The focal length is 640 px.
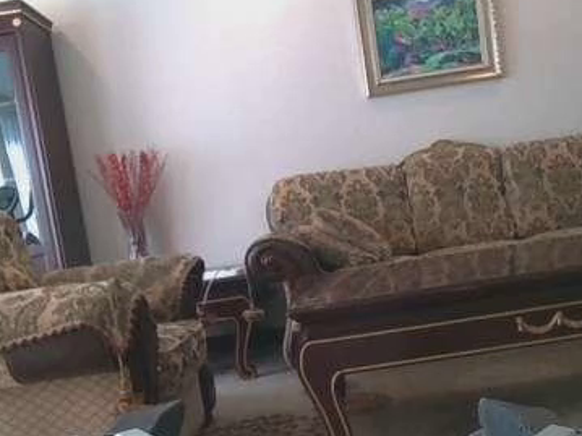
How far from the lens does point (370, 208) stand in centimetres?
346.4

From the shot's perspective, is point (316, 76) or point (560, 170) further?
point (316, 76)

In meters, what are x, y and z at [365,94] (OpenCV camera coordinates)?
(0.436, -0.714, 3.790)

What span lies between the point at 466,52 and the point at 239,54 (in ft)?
4.322

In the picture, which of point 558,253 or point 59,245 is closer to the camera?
point 558,253

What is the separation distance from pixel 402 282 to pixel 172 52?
2.474 metres

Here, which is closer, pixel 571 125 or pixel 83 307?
pixel 83 307

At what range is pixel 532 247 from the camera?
228.7 centimetres

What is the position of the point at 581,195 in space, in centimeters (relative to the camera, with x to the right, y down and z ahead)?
(154.6, -11.9, 338.6)

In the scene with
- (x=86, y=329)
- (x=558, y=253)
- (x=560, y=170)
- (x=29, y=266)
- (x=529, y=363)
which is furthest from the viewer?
(x=560, y=170)

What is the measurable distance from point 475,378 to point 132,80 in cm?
257.8

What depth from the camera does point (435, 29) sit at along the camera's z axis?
376.2 cm

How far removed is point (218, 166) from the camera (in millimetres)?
3822

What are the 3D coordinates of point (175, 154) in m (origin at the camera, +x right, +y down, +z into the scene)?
(-0.679, -0.368, 3.827)

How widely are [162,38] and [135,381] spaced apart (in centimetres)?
268.2

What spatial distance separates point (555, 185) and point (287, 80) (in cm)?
161.2

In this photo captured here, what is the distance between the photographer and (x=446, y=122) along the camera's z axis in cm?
378.2

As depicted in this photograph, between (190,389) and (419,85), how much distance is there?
2400mm

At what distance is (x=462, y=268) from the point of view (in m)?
2.006

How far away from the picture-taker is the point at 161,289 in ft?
7.502

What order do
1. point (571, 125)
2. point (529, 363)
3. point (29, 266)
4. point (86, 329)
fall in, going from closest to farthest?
point (86, 329), point (29, 266), point (529, 363), point (571, 125)

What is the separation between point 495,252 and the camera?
230.5 centimetres

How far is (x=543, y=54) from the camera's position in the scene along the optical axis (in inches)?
147.78
